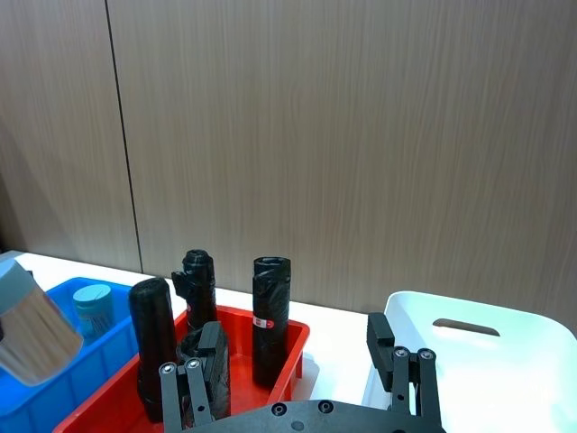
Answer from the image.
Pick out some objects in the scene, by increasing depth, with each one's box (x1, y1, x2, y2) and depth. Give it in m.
- black wrapped cylinder: [177, 321, 231, 427], 0.129 m
- clear plastic jar: [0, 260, 83, 386], 0.238 m
- blue plastic bin: [0, 278, 137, 433], 0.340 m
- black wrapped cylinder: [129, 278, 176, 422], 0.356 m
- red plastic bin: [54, 307, 309, 433], 0.368 m
- black wrapped cylinder: [252, 257, 291, 387], 0.414 m
- white plastic bin: [363, 291, 577, 433], 0.423 m
- black wrapped cylinder: [171, 250, 217, 332], 0.445 m

